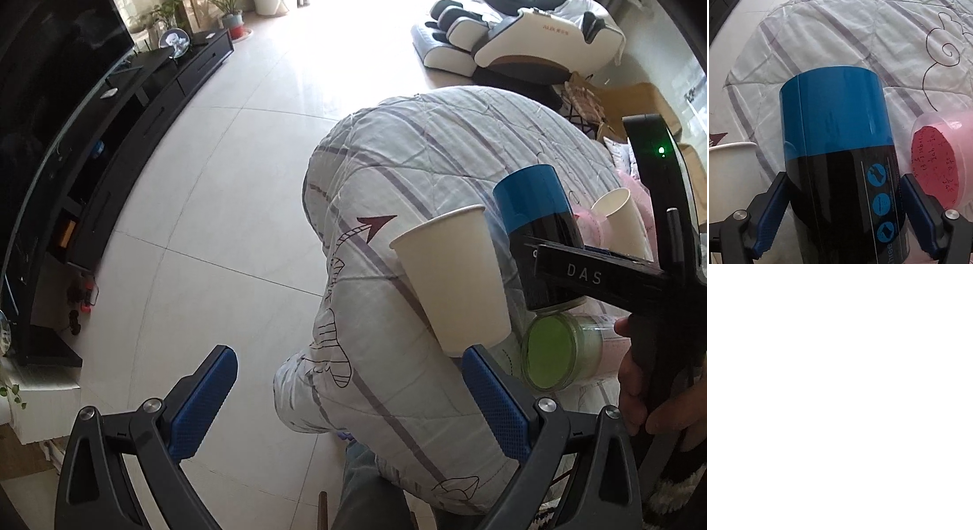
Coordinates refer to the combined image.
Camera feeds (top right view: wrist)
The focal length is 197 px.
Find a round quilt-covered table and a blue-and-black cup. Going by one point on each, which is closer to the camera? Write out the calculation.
Round quilt-covered table: pixel (880, 30), depth ≈ 17.2 cm
Blue-and-black cup: pixel (845, 172), depth ≈ 8.8 cm
Comparison: 8.8 < 17.2
Closer to the camera: blue-and-black cup
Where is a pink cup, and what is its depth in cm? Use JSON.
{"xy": [966, 157], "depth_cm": 8.7}
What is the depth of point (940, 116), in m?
0.11
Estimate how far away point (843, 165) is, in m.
0.09
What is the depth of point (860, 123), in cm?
9.5
